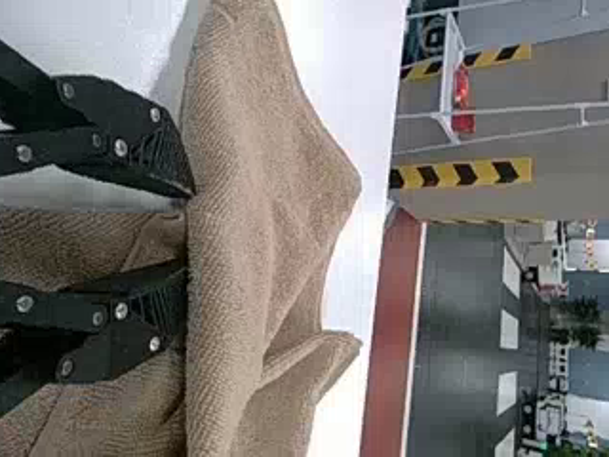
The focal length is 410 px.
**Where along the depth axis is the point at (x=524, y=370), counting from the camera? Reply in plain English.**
I'd say 27.0 ft.

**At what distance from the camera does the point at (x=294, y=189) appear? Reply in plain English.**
Roughly 1.0 ft from the viewpoint.

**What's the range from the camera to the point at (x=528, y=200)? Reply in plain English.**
The point at (x=528, y=200) sits about 7.0 ft away.

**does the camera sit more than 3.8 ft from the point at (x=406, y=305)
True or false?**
True

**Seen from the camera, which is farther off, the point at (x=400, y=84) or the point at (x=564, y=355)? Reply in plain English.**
The point at (x=564, y=355) is the farther one.

